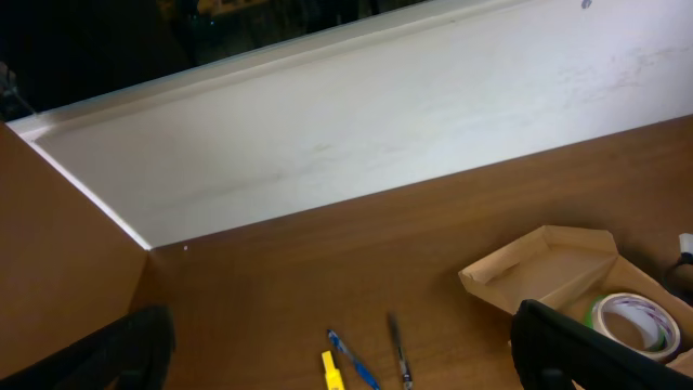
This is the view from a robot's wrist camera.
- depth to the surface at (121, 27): 24.2 in
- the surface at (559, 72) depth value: 27.7 in
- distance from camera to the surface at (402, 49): 25.1 in
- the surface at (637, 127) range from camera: 32.7 in
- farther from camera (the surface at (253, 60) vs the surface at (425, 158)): The surface at (425, 158)
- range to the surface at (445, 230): 29.5 in
